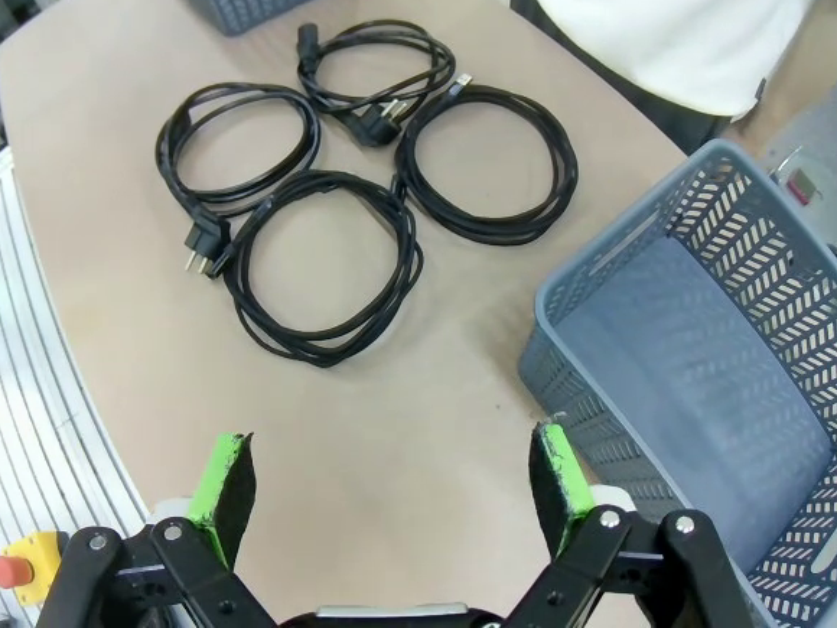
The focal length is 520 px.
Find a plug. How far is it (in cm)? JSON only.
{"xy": [377, 126], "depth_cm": 45.4}
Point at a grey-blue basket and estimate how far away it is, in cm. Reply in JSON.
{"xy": [689, 345], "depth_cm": 38.9}
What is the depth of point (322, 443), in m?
0.382
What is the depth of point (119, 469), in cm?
50.3
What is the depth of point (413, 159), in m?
0.456
